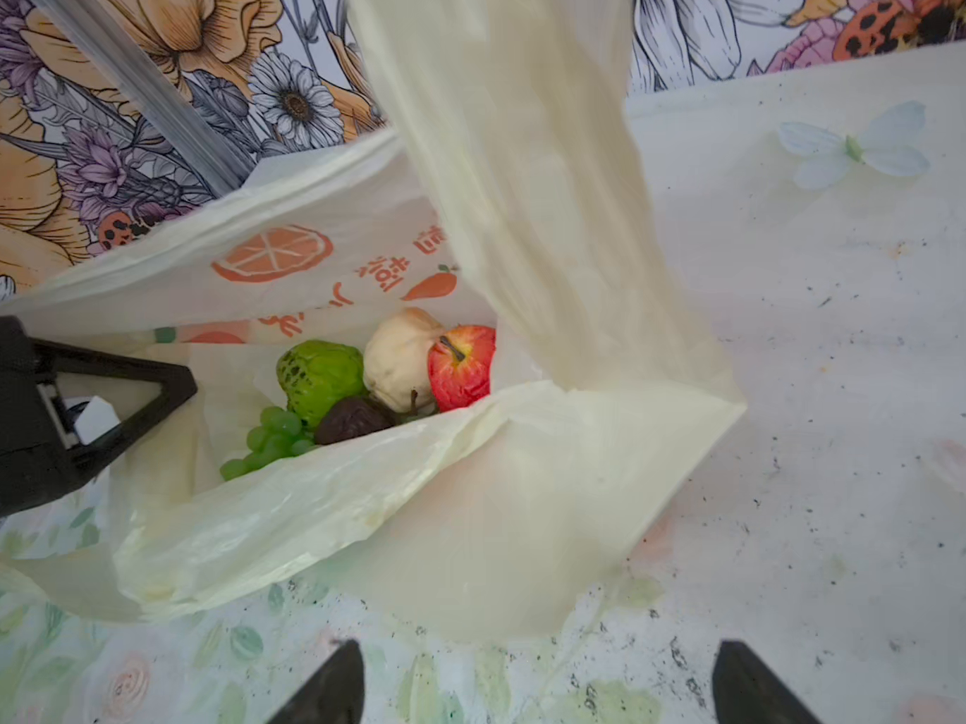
Input: Suppose the bumpy green fruit near (319, 379) gets flicked horizontally so it leaves the picture as soon as possible. Does it go left or right? Answer in JSON.
Output: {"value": "left"}
Input: If the gripper's shell got scuffed by the red fruit near (462, 365), which side, right or left in the camera's view, would the scuff most likely be on? Answer in JSON.
Output: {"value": "left"}
Input: With respect to the bumpy green fruit near (319, 379), does a rightward slide of the gripper in the camera image move it away from it or toward it? Answer in JSON.
Output: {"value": "away from it"}
Input: Suppose the picture is rotated 180 degrees. Which side of the gripper would the red fruit near (462, 365) then be on, right or left? Answer in JSON.
Output: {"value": "right"}
